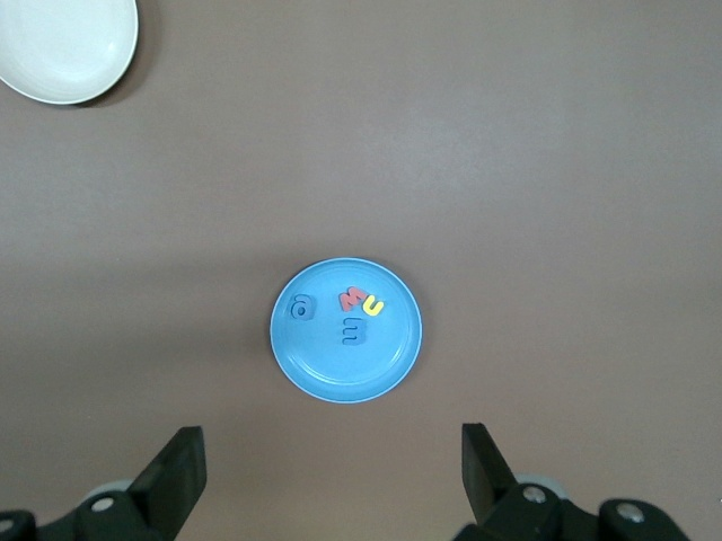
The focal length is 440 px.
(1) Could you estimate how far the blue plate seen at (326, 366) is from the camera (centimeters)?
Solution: About 59.4 centimeters.
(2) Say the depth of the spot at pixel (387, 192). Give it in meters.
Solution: 0.563 meters.
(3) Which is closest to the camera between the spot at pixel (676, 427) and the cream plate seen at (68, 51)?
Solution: The closer one is the cream plate seen at (68, 51).
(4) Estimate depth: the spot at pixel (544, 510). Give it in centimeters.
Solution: That's 9.8 centimeters.
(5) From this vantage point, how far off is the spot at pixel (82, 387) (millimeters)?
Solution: 605 millimeters or so.
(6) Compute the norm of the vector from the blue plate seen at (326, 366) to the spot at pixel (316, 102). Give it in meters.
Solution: I'd say 0.345 meters.
